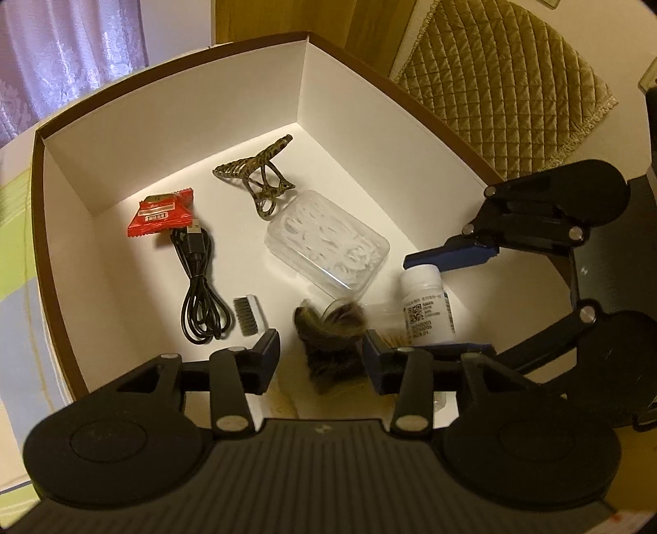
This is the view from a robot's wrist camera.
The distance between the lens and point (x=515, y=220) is 133 mm.
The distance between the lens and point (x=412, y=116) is 195 mm.
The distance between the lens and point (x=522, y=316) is 195 mm.
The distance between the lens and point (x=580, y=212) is 107 mm.
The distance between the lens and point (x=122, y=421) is 51 mm.
